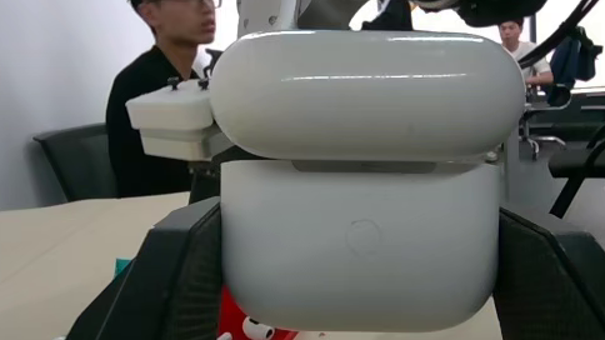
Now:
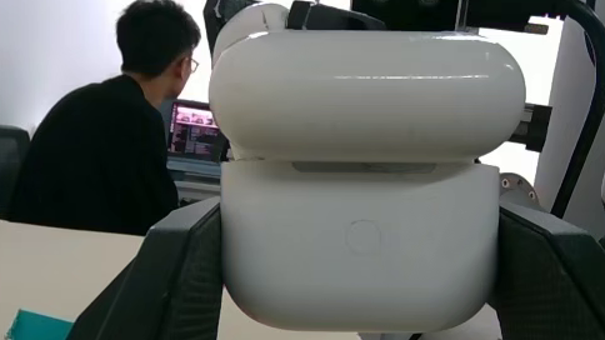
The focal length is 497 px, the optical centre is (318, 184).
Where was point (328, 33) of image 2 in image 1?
on the gripper
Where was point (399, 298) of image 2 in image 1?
moved
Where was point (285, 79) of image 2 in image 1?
moved
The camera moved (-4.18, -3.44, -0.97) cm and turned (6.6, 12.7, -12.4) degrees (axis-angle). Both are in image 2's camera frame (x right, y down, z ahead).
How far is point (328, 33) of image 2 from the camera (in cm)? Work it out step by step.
Match in image 1: it moves with the camera, so can't triangulate
Depth: about 8.2 cm
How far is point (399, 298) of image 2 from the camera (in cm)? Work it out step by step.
Match in image 1: it moved, so can't triangulate
Depth: about 8.5 cm
